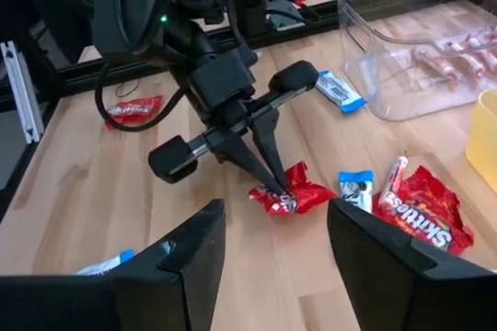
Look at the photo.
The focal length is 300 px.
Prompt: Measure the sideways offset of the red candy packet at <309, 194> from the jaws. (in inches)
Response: right by 1.6 in

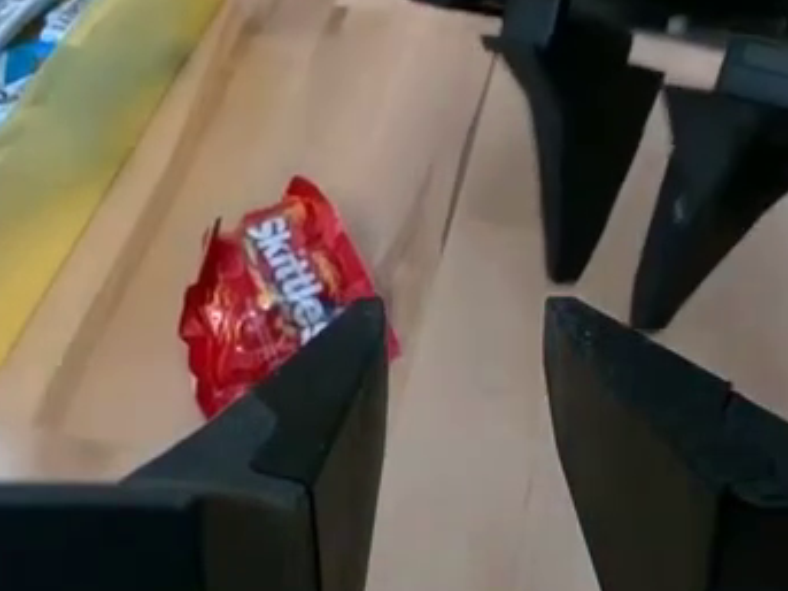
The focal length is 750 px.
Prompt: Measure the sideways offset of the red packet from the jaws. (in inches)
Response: left by 2.1 in

